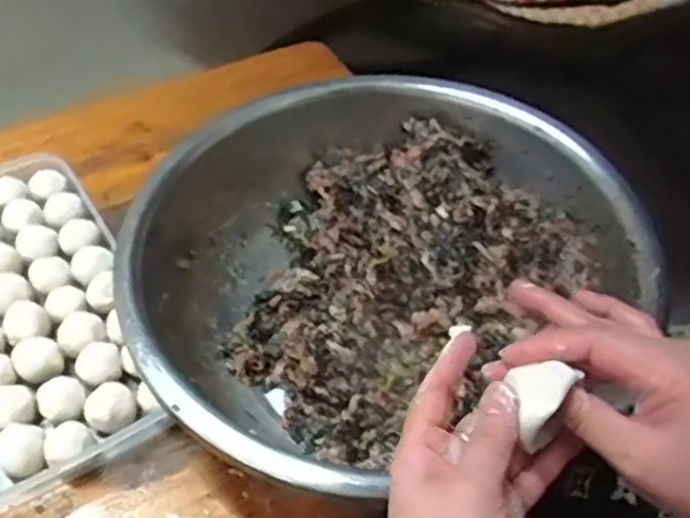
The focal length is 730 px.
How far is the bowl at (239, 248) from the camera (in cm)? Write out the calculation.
Edges: (114, 285), (663, 285)
True size ≈ 44.6 cm
Size in pixels = 663 - 114 = 549 px
Distance from the camera = focal length * true size / size in pixels = 730 * 44.6 / 549 = 59.3 cm
